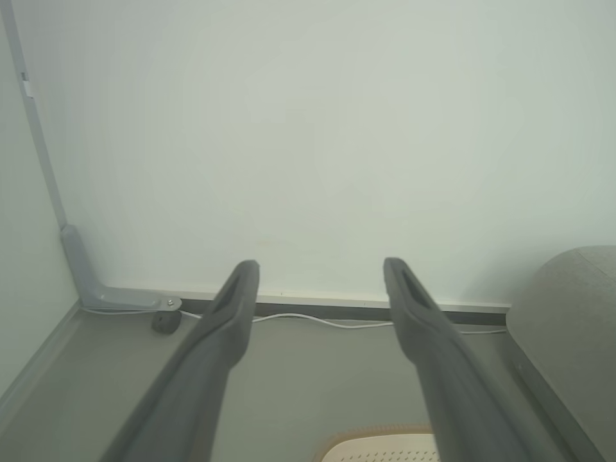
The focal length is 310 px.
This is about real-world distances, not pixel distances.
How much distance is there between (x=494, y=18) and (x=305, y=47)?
315 millimetres

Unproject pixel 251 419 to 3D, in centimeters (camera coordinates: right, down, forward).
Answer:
(-10.2, 34.3, 55.4)

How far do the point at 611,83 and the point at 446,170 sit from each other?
0.339m

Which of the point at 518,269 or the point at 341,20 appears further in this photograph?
the point at 518,269

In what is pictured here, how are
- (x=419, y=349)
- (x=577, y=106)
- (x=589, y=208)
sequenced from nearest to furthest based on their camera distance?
1. (x=419, y=349)
2. (x=577, y=106)
3. (x=589, y=208)

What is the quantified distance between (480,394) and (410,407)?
2.150ft

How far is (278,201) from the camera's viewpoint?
0.650 meters

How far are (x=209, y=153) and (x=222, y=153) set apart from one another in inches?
0.97

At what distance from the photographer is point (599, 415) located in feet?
1.415

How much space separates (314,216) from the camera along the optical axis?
669 millimetres

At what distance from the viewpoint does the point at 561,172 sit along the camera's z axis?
0.629 m

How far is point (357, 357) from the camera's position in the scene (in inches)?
27.58

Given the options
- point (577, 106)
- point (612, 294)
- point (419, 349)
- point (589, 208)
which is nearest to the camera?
point (419, 349)

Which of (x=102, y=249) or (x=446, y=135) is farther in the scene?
(x=102, y=249)

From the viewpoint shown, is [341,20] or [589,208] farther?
[589,208]

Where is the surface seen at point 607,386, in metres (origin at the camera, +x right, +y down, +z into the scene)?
(0.465, 0.241, 0.426)

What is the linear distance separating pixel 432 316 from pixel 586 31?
0.715 metres

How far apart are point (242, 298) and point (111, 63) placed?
1.967 feet

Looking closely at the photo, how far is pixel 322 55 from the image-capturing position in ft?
1.711

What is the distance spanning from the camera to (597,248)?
56.1 cm

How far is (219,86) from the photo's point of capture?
541 mm

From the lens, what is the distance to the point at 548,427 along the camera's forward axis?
0.564 meters

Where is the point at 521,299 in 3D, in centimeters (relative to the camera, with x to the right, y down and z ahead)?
(46.7, 15.0, 64.1)
